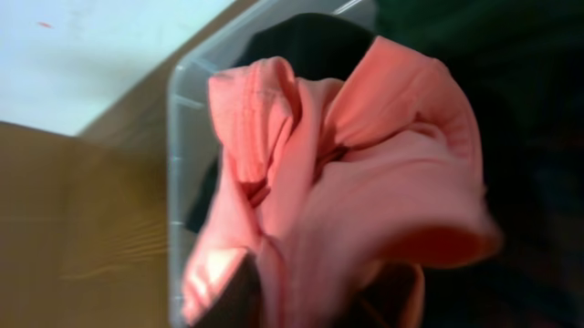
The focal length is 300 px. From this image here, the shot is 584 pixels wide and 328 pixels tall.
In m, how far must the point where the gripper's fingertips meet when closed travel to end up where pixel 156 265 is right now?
0.422

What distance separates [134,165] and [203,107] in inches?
13.94

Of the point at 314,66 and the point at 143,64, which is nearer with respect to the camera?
the point at 314,66

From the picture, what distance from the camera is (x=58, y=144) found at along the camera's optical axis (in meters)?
0.722

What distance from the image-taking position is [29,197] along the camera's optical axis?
0.647 m

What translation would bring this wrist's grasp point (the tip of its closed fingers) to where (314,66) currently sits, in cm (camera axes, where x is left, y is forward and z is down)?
(-1.6, 9.1, -9.6)

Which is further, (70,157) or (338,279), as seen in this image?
(70,157)

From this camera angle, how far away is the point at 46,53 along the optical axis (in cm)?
49.3

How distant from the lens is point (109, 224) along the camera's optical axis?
0.556m

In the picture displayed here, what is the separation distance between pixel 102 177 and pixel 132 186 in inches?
5.32

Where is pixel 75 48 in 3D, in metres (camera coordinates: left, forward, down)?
(0.361, 0.494, -0.193)

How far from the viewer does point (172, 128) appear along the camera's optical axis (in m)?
0.240

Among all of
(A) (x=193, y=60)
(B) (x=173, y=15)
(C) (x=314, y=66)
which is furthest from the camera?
(B) (x=173, y=15)

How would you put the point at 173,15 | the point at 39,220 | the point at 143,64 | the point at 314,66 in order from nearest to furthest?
the point at 314,66
the point at 173,15
the point at 143,64
the point at 39,220

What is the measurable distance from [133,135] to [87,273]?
28.5 centimetres

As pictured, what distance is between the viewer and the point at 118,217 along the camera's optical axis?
0.542 meters

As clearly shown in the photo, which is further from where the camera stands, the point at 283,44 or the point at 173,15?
the point at 173,15

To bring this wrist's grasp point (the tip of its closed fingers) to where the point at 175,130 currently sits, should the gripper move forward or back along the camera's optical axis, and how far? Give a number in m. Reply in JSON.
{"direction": "forward", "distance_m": 0.144}

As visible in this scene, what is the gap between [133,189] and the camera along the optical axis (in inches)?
20.79

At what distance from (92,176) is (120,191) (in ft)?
0.492

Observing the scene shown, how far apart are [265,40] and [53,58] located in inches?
19.54

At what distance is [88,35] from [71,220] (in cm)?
42.4

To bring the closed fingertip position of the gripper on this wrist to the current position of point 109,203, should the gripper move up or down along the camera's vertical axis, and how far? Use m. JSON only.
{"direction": "down", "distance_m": 0.045}

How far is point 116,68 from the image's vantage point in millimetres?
553

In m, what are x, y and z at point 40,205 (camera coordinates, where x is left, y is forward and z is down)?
(0.557, 0.657, 0.096)

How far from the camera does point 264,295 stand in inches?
2.86

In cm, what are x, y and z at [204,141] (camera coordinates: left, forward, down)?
(7.1, 25.1, -1.8)
